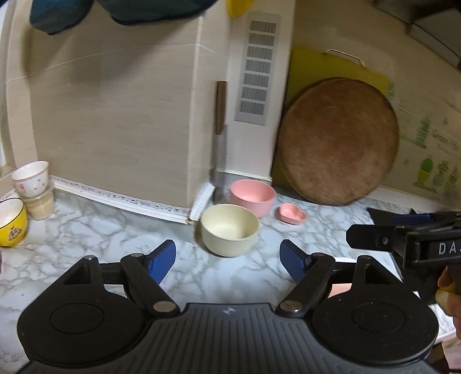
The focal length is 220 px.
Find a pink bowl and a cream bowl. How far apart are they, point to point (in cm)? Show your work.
Pink bowl: at (253, 195), depth ≈ 56.8 cm
Cream bowl: at (229, 227), depth ≈ 46.2 cm
Gap in the image plane ≈ 9.3 cm
Depth gap = 56.8 - 46.2 = 10.6 cm
Straight-line distance = sqrt(gap in the image plane^2 + depth gap^2) = sqrt(9.3^2 + 10.6^2) = 14.1 cm
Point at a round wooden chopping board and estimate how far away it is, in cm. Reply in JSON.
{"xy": [338, 143], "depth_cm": 50.1}
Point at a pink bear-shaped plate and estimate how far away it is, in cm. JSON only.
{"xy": [292, 215], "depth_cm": 53.4}
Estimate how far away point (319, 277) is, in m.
0.076
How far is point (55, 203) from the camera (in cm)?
44.7
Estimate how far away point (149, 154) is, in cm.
35.3
